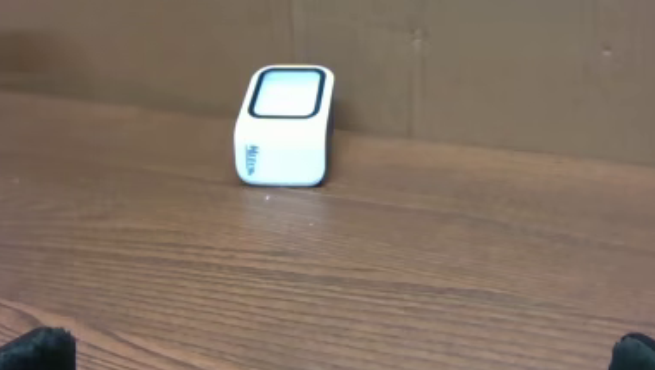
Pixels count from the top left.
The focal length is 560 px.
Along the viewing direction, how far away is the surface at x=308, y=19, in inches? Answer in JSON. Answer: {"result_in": 25.2}
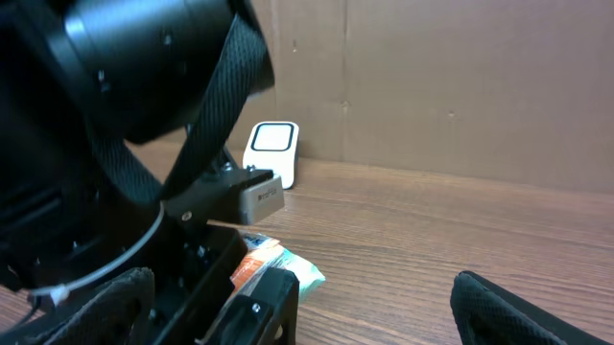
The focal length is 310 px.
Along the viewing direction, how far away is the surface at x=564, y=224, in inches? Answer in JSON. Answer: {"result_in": 17.1}
